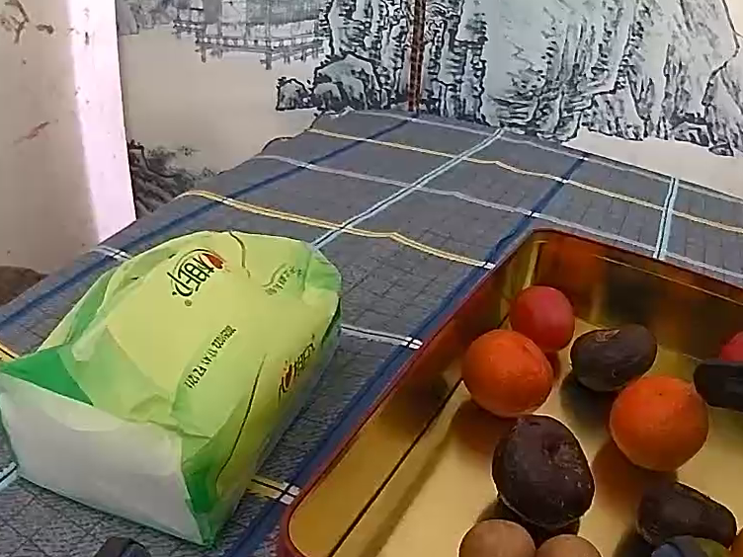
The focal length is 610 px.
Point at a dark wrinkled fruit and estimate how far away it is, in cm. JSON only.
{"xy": [540, 462], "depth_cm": 19.9}
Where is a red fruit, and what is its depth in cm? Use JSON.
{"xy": [540, 310], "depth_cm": 28.8}
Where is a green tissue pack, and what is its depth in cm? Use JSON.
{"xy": [161, 390], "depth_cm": 17.8}
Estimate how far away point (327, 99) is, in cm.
78.8
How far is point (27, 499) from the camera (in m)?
0.201
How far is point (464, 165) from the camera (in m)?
0.552
